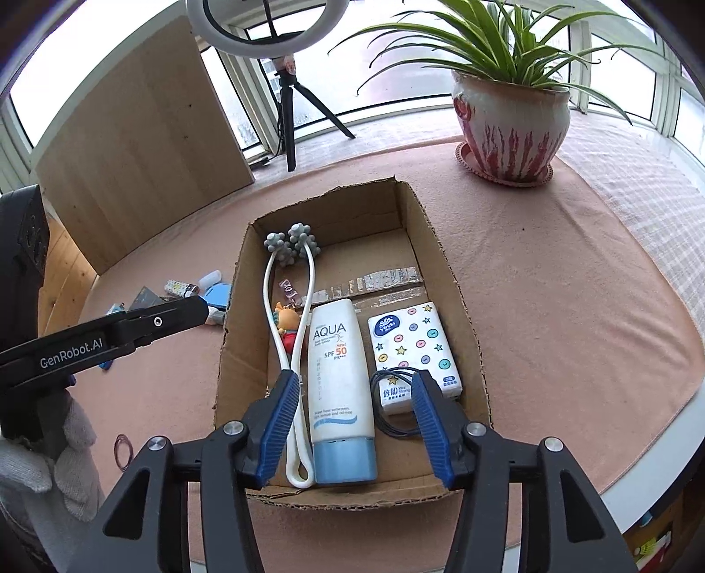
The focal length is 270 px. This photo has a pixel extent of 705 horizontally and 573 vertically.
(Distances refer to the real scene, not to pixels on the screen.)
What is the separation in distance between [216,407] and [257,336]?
0.087m

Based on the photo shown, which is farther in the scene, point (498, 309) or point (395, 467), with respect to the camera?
point (498, 309)

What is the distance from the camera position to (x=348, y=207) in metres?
0.267

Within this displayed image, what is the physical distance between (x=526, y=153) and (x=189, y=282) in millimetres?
481

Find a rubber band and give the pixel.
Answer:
[124,450]

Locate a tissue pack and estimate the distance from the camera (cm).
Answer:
[414,344], 18.3 cm

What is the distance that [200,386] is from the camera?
0.814 ft

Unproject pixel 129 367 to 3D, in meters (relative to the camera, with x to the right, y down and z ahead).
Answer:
(-0.330, 0.091, 0.292)

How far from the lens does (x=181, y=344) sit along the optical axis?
0.287 metres

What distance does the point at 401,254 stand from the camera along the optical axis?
0.266 metres

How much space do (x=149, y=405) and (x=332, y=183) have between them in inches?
15.82

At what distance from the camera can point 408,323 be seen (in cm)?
19.5

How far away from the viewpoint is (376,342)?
7.70 inches

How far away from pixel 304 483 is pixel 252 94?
609 millimetres

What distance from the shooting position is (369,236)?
0.292 meters

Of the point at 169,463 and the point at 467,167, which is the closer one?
the point at 169,463

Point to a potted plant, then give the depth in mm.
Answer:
(511, 128), 213 mm

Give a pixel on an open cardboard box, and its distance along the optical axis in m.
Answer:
(445, 273), 0.182 m

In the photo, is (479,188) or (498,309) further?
(479,188)

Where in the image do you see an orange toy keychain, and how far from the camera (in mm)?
(287,322), 229 mm

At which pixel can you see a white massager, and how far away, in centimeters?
[291,247], 27.8 centimeters

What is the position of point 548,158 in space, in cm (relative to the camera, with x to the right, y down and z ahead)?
(24.6, -18.7, 23.9)

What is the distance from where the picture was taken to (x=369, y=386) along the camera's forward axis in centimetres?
18.2
